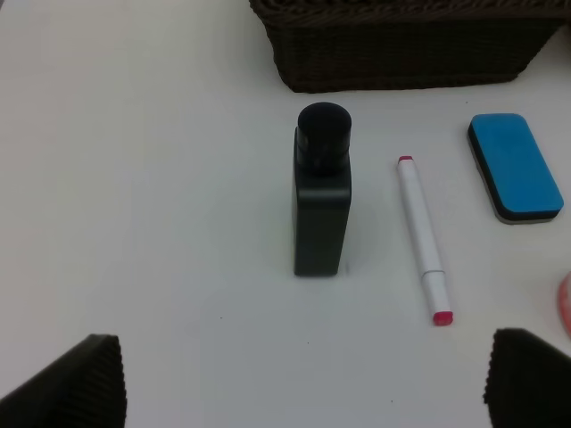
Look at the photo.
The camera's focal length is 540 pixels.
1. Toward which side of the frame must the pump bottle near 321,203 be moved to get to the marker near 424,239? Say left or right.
right
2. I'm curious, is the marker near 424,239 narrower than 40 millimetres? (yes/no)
Yes
